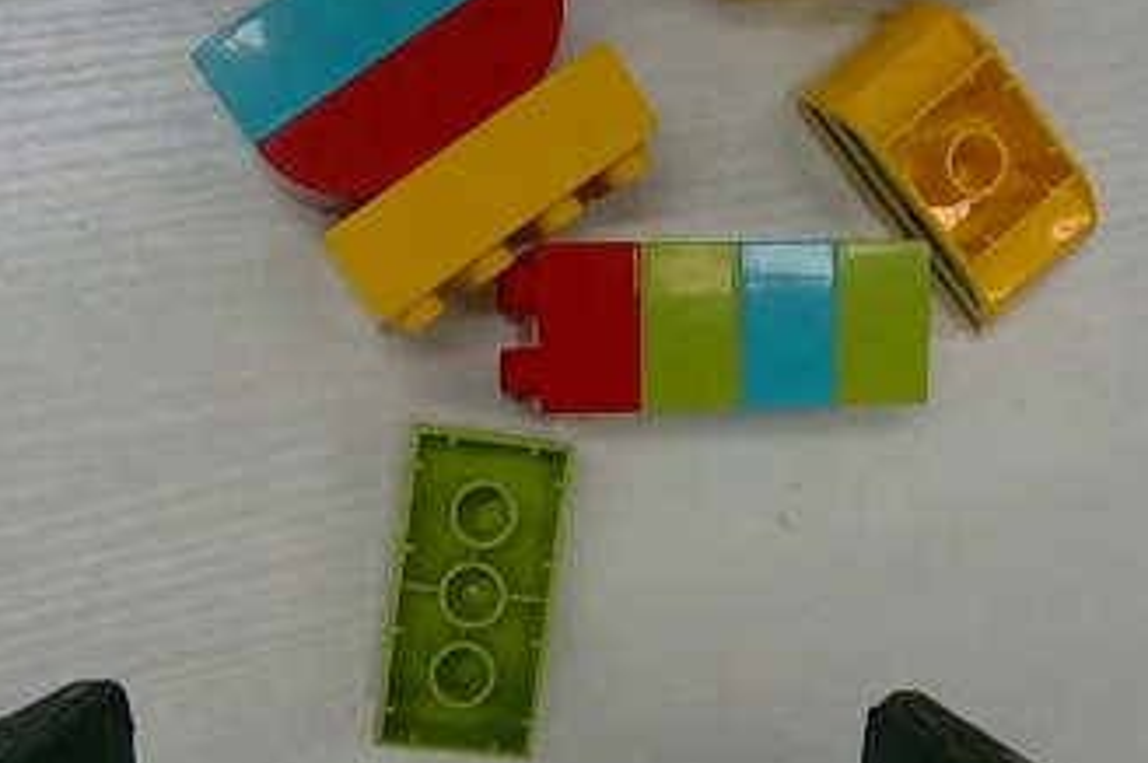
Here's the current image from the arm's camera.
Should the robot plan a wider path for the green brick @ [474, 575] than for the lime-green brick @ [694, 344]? yes
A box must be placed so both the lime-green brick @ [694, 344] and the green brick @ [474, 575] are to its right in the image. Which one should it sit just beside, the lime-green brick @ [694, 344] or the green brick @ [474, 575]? the green brick
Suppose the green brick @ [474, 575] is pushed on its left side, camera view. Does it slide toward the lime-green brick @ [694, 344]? yes
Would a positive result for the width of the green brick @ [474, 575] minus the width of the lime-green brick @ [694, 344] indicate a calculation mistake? no
